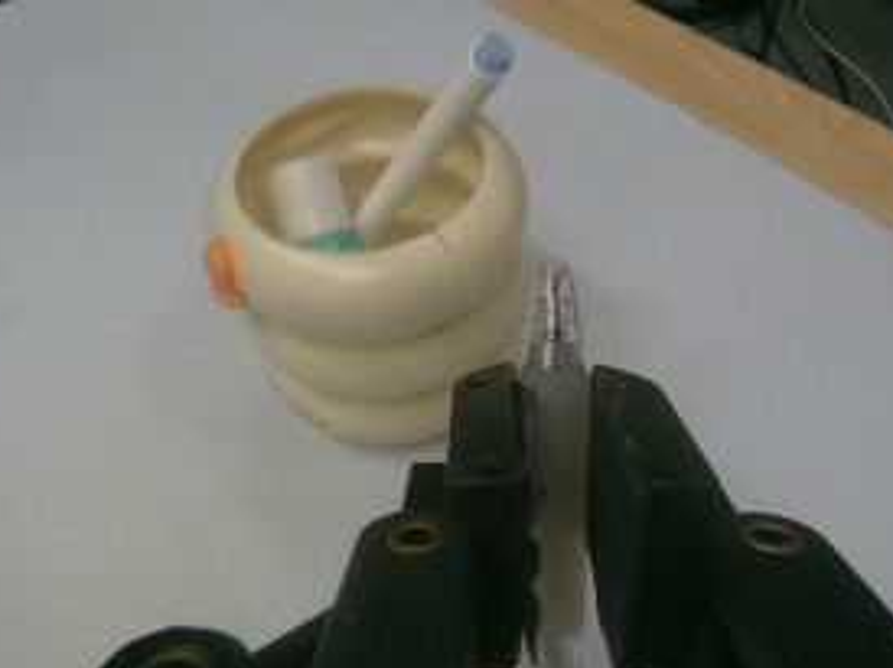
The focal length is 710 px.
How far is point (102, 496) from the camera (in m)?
0.266
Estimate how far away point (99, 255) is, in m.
0.335
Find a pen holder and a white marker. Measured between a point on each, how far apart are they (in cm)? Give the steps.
Pen holder: pixel (379, 320), depth ≈ 20.7 cm
White marker: pixel (451, 115), depth ≈ 22.0 cm
Gap across the image ≈ 6.8 cm
Depth gap = 22.0 - 20.7 = 1.3 cm
Straight-line distance = √(gap across the image² + depth gap²) = √(6.8² + 1.3²) = 6.9 cm
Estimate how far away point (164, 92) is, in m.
0.404
